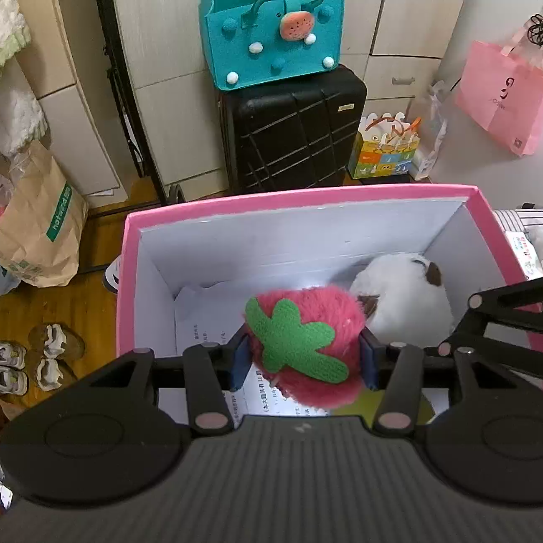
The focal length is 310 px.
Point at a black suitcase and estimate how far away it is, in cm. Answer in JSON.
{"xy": [293, 129], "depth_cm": 68.7}
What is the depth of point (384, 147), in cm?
105.7
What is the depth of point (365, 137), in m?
1.056
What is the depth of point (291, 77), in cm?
63.2
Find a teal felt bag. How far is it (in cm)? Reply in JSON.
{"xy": [272, 37], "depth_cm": 51.2}
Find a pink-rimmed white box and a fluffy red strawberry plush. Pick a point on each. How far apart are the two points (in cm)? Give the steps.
Pink-rimmed white box: pixel (298, 194), depth ≈ 15.3 cm
Fluffy red strawberry plush: pixel (302, 342), depth ≈ 13.1 cm
Offset in the image plane ≈ 6.8 cm
Depth offset = 15.3 − 13.1 = 2.2 cm
Total distance = √(offset in the image plane² + depth offset²) = √(6.8² + 2.2²) = 7.1 cm
